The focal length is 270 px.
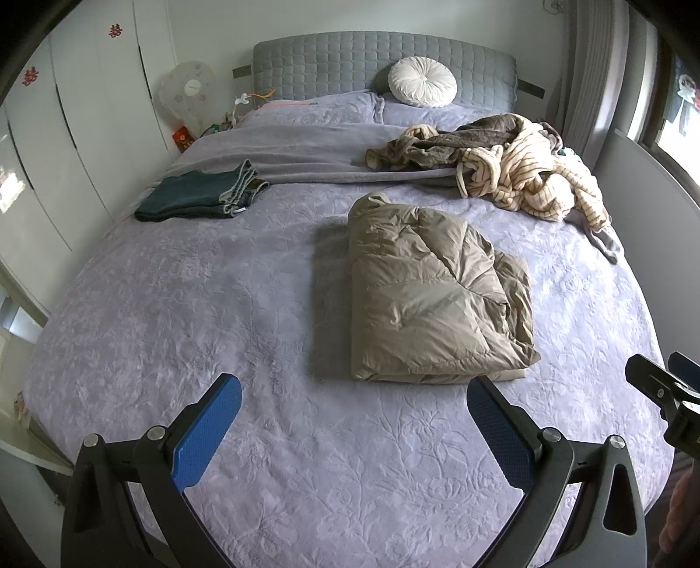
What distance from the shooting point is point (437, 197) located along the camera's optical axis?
2.191 feet

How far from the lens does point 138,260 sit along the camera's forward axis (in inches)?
21.28

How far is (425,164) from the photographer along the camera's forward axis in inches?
24.39

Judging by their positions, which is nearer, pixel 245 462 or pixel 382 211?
pixel 245 462

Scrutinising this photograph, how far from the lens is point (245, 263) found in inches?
20.45

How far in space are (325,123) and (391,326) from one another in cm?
104.2

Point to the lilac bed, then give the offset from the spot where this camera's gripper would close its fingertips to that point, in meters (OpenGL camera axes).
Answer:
(218,306), offset (-0.245, 0.018, -0.325)

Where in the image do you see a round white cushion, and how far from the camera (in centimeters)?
(422, 82), 104.8 centimeters

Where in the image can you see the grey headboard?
(350, 61)

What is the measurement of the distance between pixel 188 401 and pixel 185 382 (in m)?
0.035

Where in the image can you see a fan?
(186,91)

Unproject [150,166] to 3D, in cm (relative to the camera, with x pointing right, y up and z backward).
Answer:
(-151.5, 98.6, -143.4)

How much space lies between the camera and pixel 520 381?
1.160ft

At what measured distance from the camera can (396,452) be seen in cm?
30.8

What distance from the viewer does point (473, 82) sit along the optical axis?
3.593 ft

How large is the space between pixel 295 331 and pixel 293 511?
0.276 meters

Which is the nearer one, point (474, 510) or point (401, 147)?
point (474, 510)

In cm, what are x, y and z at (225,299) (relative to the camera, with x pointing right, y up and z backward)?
(-23.5, -0.5, -46.4)

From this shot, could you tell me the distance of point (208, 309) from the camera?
0.451 m

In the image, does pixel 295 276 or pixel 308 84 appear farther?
pixel 308 84

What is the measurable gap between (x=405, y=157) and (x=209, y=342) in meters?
0.633

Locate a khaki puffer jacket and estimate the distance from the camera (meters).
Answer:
(431, 297), 0.346 meters
